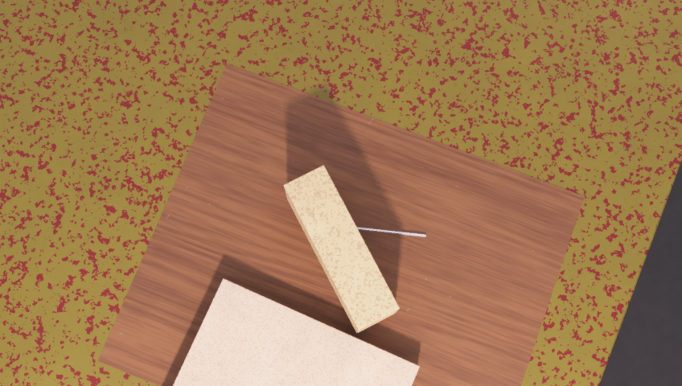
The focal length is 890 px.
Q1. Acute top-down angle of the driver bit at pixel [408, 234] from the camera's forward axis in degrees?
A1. 85°.

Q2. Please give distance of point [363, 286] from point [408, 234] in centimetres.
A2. 12.1 cm.

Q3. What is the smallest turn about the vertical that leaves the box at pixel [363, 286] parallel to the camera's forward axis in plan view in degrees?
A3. 29°.

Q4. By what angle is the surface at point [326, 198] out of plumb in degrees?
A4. 90°.

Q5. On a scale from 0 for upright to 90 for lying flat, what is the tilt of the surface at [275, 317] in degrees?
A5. 90°.

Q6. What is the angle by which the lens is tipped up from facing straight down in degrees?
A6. 12°.

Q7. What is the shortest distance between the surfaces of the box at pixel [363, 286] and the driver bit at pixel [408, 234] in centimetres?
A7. 0.4 cm.

